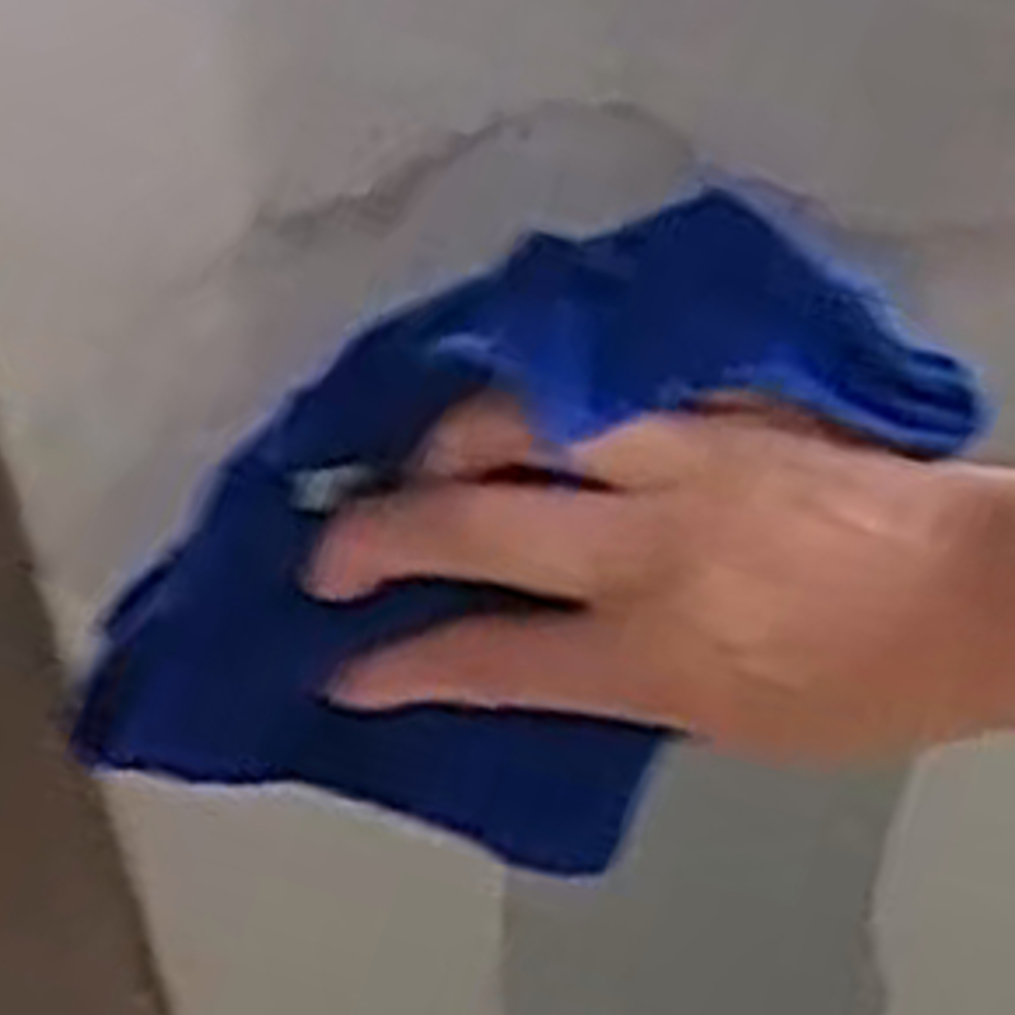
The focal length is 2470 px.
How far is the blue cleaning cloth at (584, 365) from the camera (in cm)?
52.2
